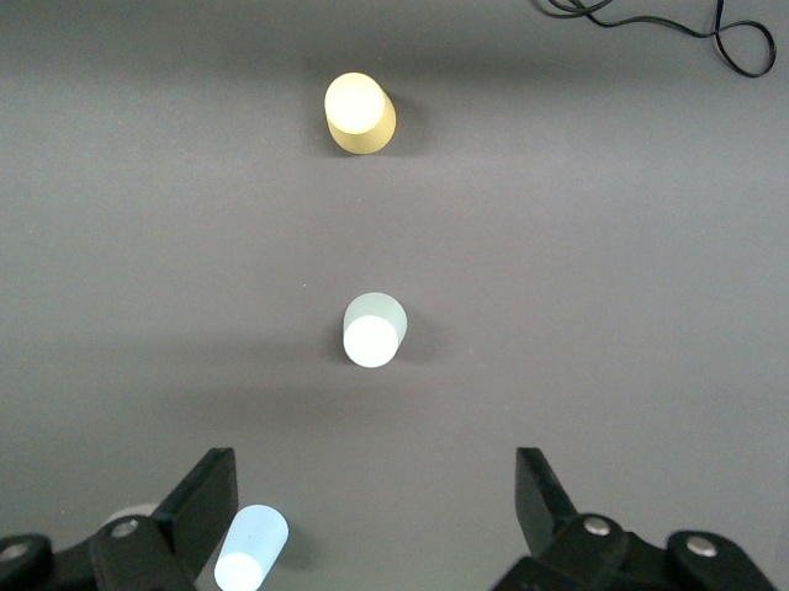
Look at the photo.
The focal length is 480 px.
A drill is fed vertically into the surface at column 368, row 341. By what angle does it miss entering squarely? 5 deg.
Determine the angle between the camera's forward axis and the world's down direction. 10 deg.
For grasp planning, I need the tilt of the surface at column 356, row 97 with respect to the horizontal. 2 deg.
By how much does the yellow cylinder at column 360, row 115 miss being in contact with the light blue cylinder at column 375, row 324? 154 millimetres.
